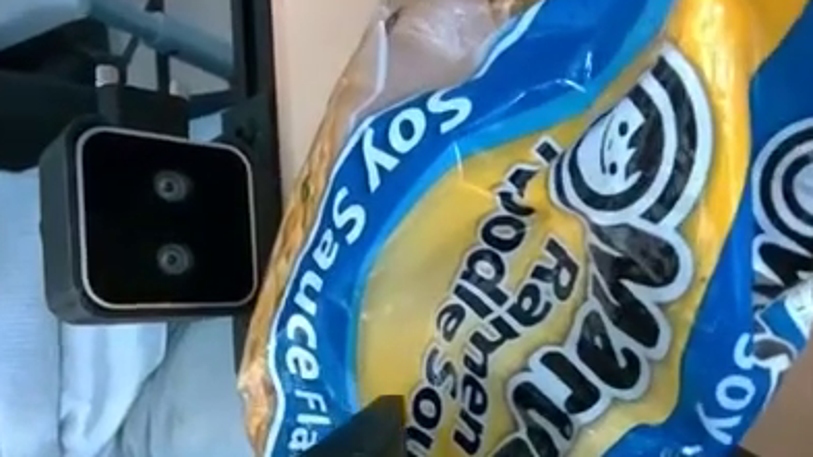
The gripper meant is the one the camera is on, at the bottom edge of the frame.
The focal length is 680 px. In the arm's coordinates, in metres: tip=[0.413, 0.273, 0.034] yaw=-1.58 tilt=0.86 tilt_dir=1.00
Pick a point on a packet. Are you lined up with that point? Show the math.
Packet: at (580, 207)
Going straight down, the gripper lands at: (530, 433)
Offset right in the image ≈ 0.027 m
Offset up in the image ≈ 0.029 m
Image right, in the arm's axes = (cos(yaw), sin(yaw)) = (cos(-1.58), sin(-1.58)) = (-0.009, -1.000)
Image up, in the arm's axes = (-sin(yaw), cos(yaw)) = (1.000, -0.009)
Move = offset right × image right + offset up × image up = 0.027 × (-0.009, -1.000) + 0.029 × (1.000, -0.009) = (0.029, -0.027) m
Goal = tip + move = (0.413, 0.273) + (0.029, -0.027) = (0.442, 0.246) m
Distance to move = √(0.029² + (-0.027)²) = 0.040 m
Lined up (within 0.02 m)? 0.040 ≥ 0.02, so no
